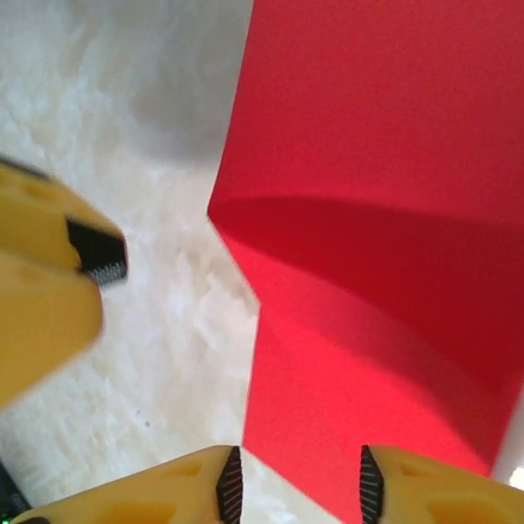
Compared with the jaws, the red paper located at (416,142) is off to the right.
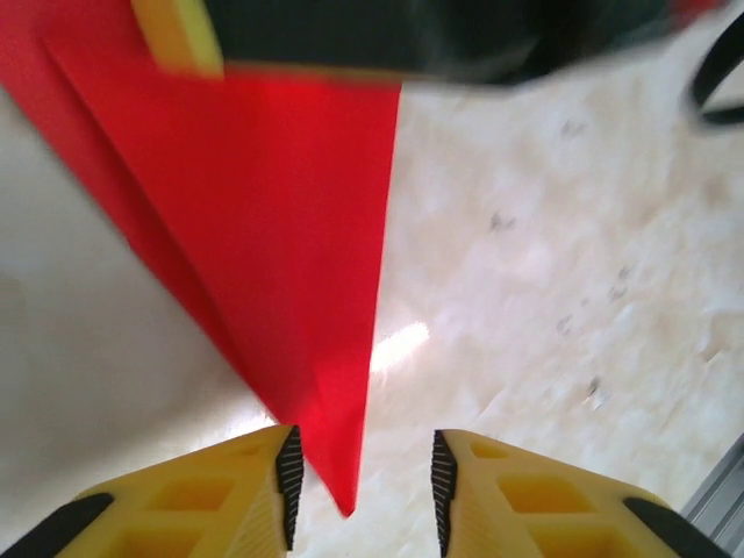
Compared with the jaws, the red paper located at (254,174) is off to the left.
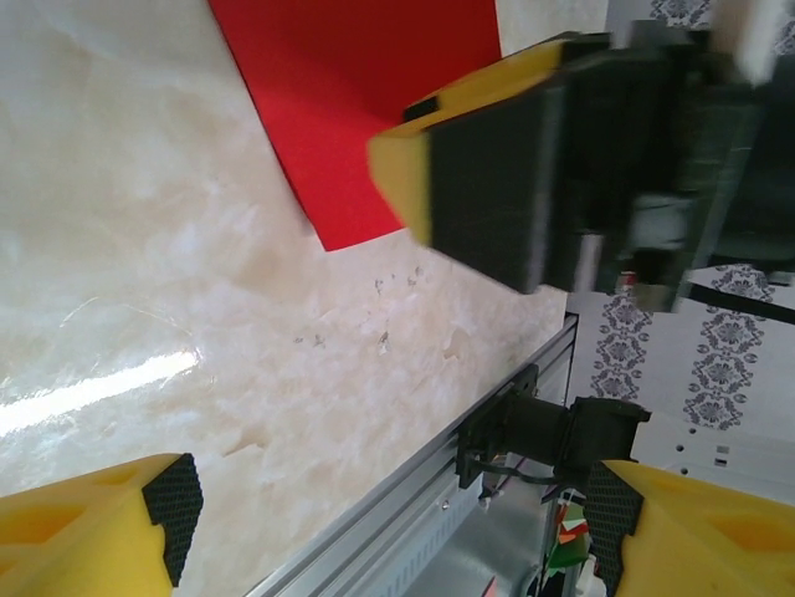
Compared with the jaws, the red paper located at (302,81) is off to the left.
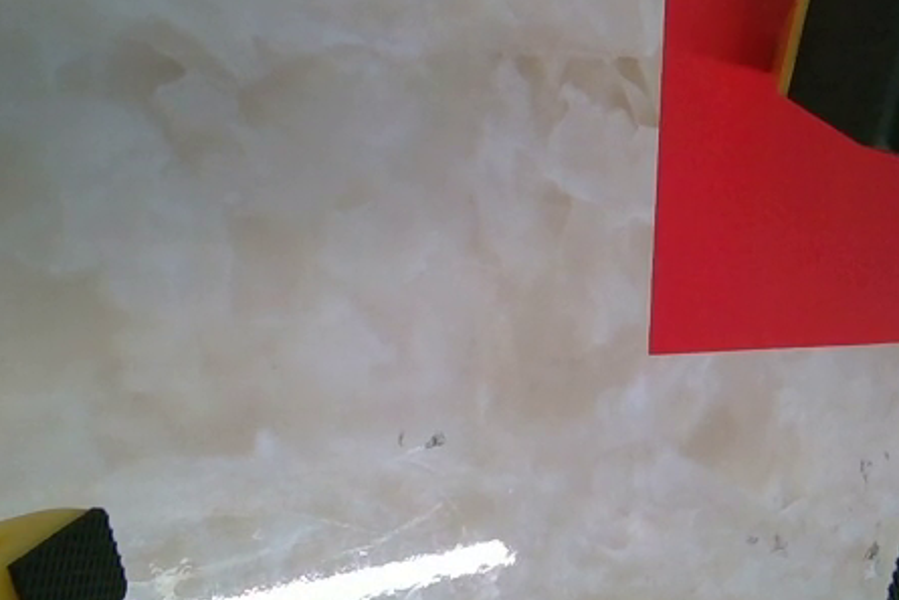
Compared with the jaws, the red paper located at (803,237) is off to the right.
